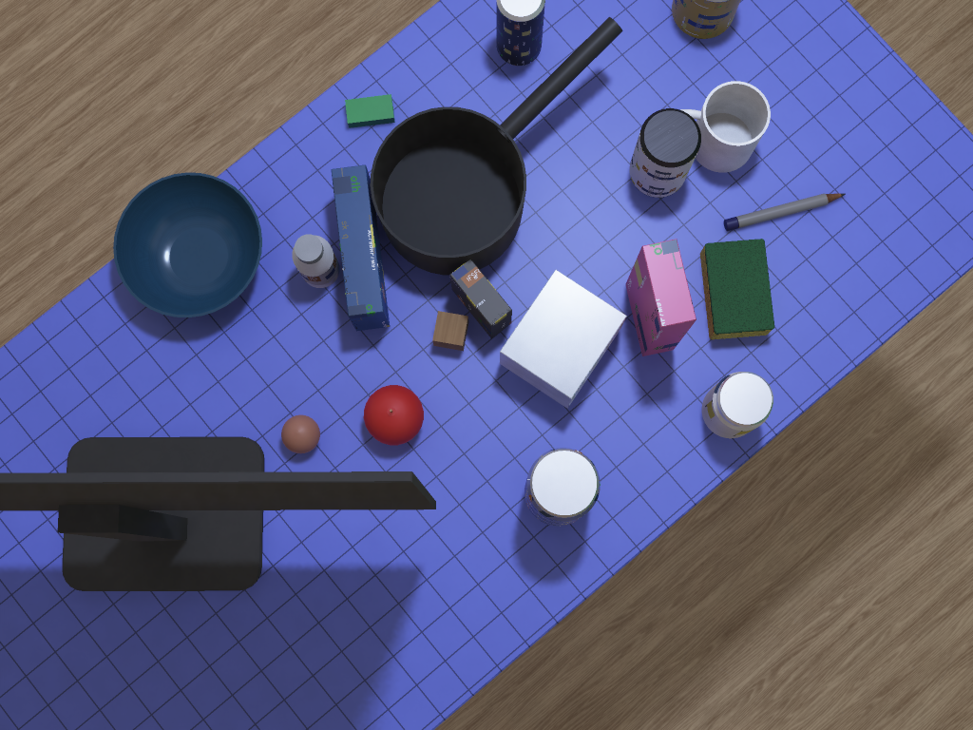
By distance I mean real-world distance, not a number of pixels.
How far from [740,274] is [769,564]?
1.038 metres

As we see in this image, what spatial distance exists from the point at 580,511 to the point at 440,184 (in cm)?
43.7

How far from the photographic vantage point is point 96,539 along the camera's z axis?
1474 mm

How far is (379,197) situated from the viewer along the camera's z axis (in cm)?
150.8

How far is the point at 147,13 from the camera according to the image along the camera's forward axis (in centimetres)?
256.5

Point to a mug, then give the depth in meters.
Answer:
(731, 123), 1.550 meters

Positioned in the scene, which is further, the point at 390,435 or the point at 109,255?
the point at 109,255

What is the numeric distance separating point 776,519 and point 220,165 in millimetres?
1220

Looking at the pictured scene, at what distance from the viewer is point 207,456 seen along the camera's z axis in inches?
58.56

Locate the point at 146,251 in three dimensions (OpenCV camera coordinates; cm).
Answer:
(-38.7, -12.9, 151.9)

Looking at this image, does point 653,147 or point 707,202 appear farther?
point 707,202

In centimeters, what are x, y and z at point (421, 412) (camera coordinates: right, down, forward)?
(-7.1, 5.2, 146.2)

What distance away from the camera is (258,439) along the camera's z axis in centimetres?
150.0

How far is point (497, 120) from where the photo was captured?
5.109 feet

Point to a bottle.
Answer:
(315, 260)

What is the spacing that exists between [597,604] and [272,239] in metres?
1.112

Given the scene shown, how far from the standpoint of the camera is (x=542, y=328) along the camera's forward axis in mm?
1434

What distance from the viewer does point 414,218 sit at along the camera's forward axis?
153.5cm

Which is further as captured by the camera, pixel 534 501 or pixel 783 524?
pixel 783 524
